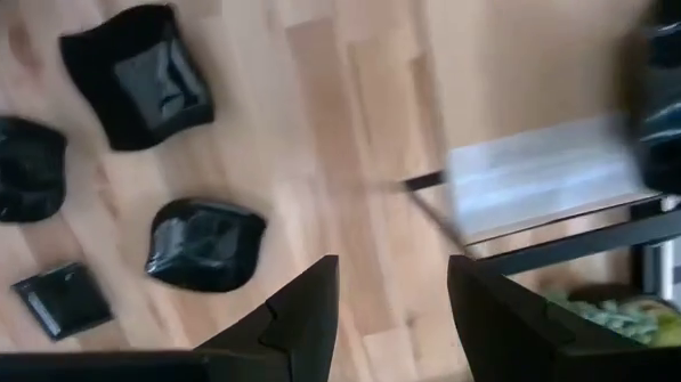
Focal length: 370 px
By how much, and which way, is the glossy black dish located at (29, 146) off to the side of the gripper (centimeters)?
left by 26.2 centimeters
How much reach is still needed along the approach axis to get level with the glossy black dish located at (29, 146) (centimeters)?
17.5 centimeters
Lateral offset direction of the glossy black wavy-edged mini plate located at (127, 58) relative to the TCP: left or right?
left
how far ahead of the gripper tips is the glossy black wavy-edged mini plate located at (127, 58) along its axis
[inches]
6.9 inches
